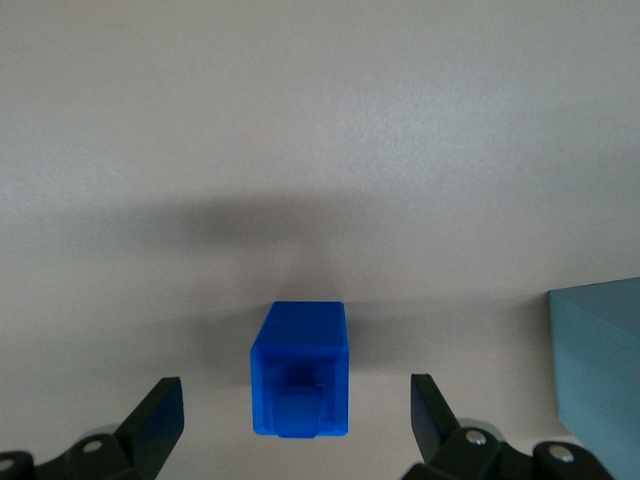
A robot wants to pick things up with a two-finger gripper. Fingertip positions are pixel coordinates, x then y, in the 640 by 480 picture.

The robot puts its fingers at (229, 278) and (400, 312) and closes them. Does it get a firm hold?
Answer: No

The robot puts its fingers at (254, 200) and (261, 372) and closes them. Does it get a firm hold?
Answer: No

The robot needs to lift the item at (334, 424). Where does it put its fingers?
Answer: [[234, 372], [368, 373]]

